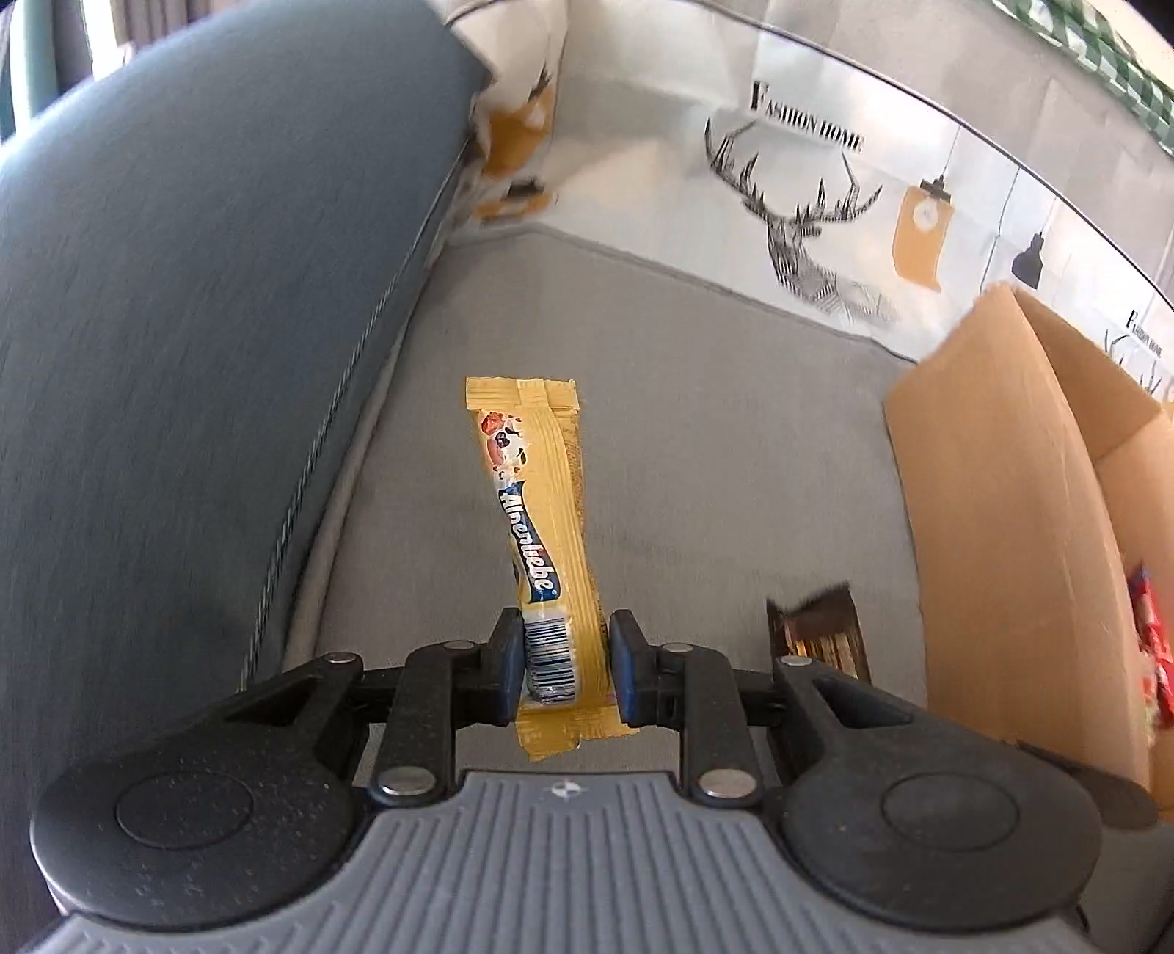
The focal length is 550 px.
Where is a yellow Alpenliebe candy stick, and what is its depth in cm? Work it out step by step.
Location: (536, 522)
Opposite edges: (514, 379), (578, 744)
Size in the image = sqrt((578 - 514)^2 + (744 - 379)^2) = 371 px
Real size: about 10.9 cm
Distance from the camera = focal length * real size / size in the image = 550 * 10.9 / 371 = 16.2 cm
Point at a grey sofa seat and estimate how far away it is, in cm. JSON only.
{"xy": [698, 441], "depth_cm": 27.7}
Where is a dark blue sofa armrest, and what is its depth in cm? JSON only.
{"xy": [184, 331], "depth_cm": 10.5}
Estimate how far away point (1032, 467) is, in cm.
19.1
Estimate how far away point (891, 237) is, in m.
0.425
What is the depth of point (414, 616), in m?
0.207
